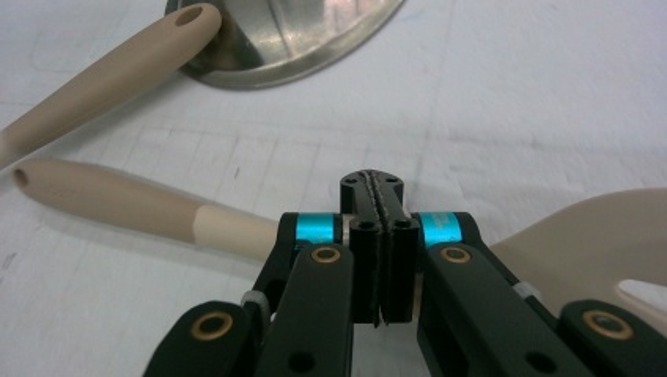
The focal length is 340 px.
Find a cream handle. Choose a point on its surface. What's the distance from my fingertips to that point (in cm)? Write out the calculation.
Where the fingertips would meet: pixel (360, 207), depth: about 11.2 cm
Cream handle: pixel (165, 44), depth: about 15.0 cm
Ahead = object depth - fingertip depth = 15.0 - 11.2 = 3.8 cm
Right of the fingertips: about -8.3 cm
Down from the fingertips: about -7.0 cm
Total distance = sqrt(ahead^2 + right^2 + down^2) = sqrt(3.8^2 + (-8.3)^2 + (-7.0)^2) = 11.5 cm
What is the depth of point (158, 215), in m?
0.132
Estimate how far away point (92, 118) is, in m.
0.165
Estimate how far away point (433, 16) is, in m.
0.140
